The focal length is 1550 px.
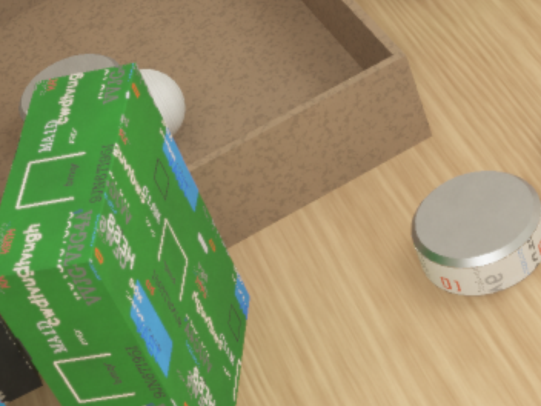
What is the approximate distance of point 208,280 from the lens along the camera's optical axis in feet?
3.156

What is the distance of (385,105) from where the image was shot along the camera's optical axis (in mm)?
1064

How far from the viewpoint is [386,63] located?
3.437ft

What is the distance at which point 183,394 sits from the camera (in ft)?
2.913

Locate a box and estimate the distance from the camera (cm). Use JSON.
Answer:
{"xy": [120, 285], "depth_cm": 82.6}

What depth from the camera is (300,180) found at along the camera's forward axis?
1.072 meters

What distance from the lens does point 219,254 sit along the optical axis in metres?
0.991

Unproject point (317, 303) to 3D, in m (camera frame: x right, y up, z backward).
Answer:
(0.030, -0.066, -1.015)

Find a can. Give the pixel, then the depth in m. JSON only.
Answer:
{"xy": [480, 232], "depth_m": 0.964}

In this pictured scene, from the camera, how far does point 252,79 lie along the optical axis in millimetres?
1203

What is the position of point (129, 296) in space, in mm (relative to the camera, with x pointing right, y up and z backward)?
(-75, -50, -836)

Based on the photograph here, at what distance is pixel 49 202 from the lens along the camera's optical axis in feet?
2.745
